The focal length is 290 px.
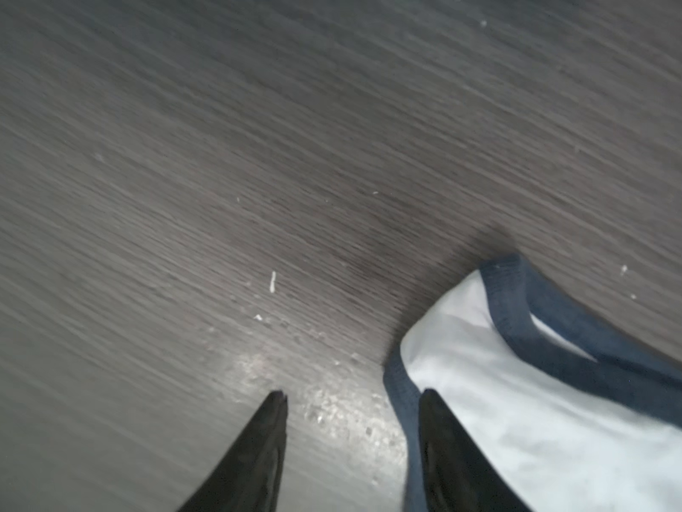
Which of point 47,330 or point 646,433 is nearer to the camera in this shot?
point 646,433

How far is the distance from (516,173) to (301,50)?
0.110 m

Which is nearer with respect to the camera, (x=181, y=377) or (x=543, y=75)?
(x=543, y=75)

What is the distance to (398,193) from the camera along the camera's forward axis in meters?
0.130

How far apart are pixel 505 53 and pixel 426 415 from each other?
5.51 inches

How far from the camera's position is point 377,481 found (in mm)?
143

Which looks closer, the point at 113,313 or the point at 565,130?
the point at 565,130

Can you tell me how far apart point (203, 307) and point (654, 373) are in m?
0.209

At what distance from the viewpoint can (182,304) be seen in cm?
14.3

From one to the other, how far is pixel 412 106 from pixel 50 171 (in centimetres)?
17.7

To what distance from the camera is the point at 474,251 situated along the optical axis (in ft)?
0.425

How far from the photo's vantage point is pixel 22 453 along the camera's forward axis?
15.7 cm

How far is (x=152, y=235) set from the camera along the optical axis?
0.141m

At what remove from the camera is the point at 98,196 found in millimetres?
141

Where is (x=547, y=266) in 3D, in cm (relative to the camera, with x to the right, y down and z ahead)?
(9.4, 0.4, 12.8)

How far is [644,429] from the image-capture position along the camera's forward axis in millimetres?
127

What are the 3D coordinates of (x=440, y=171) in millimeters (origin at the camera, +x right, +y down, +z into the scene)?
(45, -36, 128)
